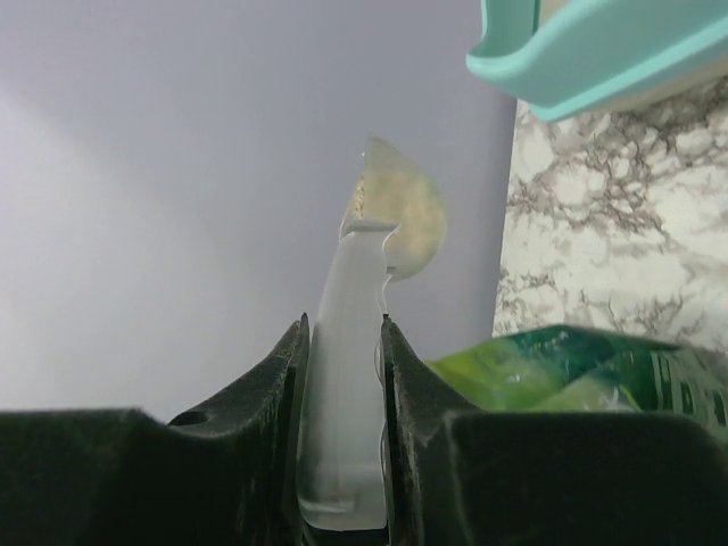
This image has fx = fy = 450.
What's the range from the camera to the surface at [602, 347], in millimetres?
339
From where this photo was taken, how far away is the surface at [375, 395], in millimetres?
121
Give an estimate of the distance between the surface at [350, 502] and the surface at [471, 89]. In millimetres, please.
808
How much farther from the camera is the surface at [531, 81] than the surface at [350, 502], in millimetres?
294
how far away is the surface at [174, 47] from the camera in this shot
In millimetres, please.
724
